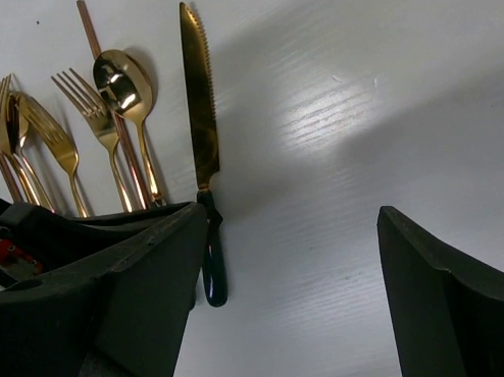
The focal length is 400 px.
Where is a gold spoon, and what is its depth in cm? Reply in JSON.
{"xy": [123, 84], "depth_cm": 25.0}
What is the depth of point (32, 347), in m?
0.06
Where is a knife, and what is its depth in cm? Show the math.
Pixel: (193, 38)
Edge pixels: (192, 11), (219, 306)
Span in the image = sqrt((219 - 192)^2 + (306 - 11)^2) = 296 px
Actual span: about 19.0 cm
Distance = focal length * actual span / span in the image = 400 * 19.0 / 296 = 25.7 cm
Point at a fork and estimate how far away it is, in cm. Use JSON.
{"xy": [78, 90], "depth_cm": 27.9}
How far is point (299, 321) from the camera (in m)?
0.26
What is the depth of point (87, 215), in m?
0.30
